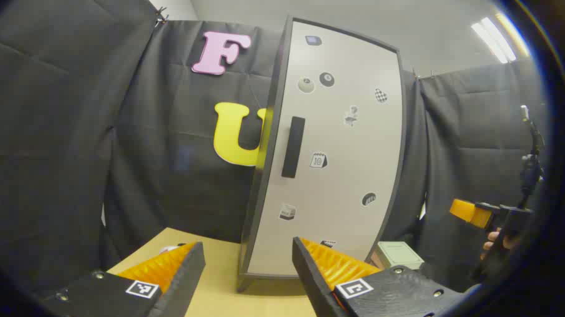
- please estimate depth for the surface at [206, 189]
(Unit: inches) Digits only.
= 34.3
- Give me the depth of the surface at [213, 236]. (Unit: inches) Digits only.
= 35.1
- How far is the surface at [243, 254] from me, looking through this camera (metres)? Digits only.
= 0.487
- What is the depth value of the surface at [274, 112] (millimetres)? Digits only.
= 446
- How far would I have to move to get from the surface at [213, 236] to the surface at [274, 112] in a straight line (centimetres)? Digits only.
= 78.7
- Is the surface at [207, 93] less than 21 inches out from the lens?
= nope
